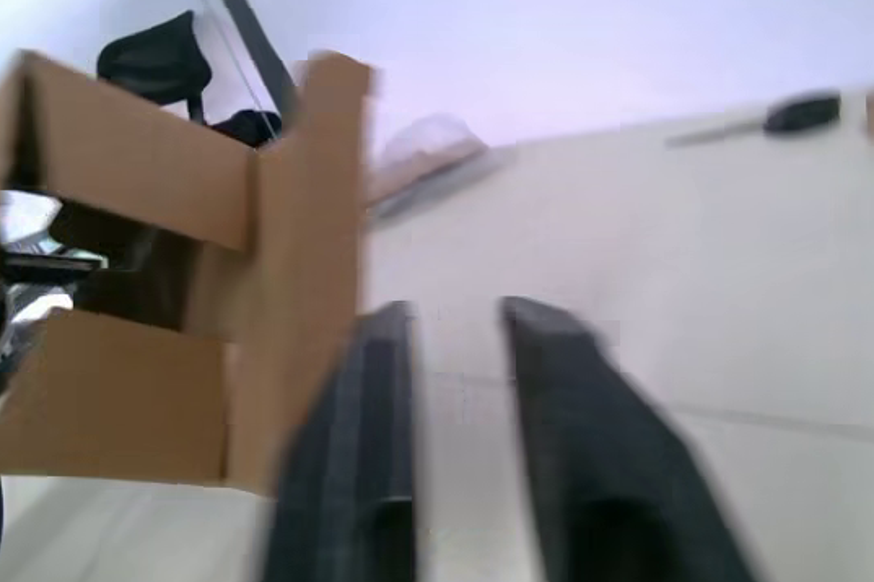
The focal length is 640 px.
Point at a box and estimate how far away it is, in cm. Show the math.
Pixel: (186, 368)
Opposite edges: (129, 479), (155, 106)
Apparent span = sqrt((155 - 129)^2 + (479 - 106)^2) = 374 px
Real span ≈ 9.3 cm
Depth = focal length * real span / apparent span = 640 * 9.3 / 374 = 15.9 cm
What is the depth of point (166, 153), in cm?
16.4
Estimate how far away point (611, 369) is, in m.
0.077
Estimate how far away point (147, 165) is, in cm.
16.1
